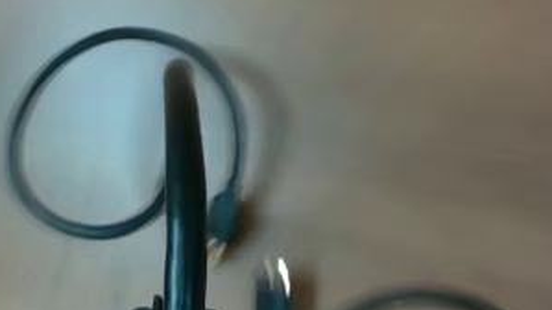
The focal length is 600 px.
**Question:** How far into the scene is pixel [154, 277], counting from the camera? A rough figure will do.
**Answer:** 28 cm

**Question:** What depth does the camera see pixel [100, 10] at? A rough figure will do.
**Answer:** 30 cm

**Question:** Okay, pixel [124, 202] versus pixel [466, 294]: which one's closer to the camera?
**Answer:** pixel [466, 294]

